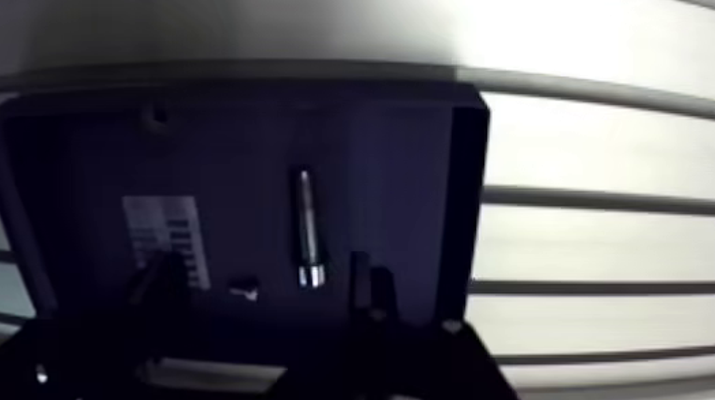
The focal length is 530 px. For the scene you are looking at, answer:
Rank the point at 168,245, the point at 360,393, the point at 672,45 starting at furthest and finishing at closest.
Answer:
the point at 168,245 > the point at 672,45 > the point at 360,393

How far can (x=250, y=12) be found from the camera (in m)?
0.19

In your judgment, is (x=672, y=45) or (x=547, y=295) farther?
(x=547, y=295)

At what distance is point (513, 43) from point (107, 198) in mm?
187

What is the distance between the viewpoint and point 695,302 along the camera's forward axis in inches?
9.70

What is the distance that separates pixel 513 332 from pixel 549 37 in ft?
0.49

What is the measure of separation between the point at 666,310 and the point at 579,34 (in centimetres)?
16.4

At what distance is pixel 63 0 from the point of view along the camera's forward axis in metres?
0.18

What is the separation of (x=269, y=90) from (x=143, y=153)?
0.07 metres

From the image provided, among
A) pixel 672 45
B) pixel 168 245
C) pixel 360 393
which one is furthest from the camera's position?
pixel 168 245

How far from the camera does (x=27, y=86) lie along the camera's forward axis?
206 mm

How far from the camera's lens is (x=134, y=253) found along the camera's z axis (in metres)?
0.23

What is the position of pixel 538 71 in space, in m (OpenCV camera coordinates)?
(0.071, -0.051, 0.194)

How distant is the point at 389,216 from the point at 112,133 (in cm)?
12.4

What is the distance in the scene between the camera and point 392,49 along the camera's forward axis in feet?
0.63

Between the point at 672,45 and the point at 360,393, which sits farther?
the point at 672,45

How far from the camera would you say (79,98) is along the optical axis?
0.18 metres

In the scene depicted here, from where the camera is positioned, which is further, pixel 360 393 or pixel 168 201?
pixel 168 201

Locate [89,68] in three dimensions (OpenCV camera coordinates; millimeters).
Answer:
(-116, -58, 201)

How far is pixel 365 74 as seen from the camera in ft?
0.66

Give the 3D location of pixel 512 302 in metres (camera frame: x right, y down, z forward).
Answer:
(0.077, 0.050, 0.248)

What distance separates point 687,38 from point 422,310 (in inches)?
6.81

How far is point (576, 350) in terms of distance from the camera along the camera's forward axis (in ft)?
0.86
